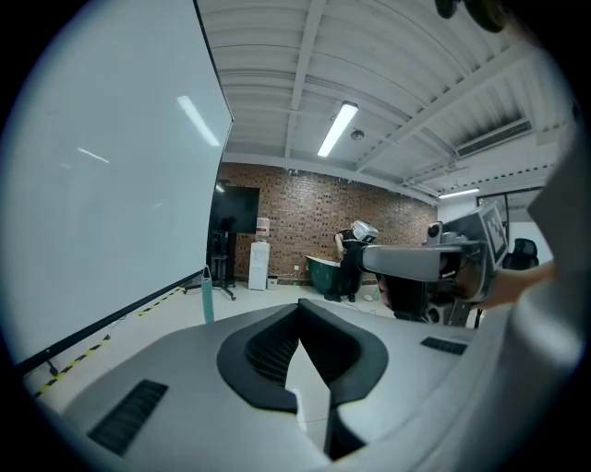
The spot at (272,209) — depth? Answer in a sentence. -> The depth of the spot at (272,209) is 8.4 feet.
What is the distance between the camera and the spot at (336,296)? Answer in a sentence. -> The photo places the spot at (336,296) at a depth of 6.8 feet.
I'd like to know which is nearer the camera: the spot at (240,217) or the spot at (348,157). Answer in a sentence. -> From the camera's viewpoint, the closer of the spot at (240,217) and the spot at (348,157) is the spot at (240,217).
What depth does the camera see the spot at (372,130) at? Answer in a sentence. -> From the viewpoint of this photo, the spot at (372,130) is 5.6 feet away.
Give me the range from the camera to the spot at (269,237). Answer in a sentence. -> The distance from the camera to the spot at (269,237) is 8.4 feet.
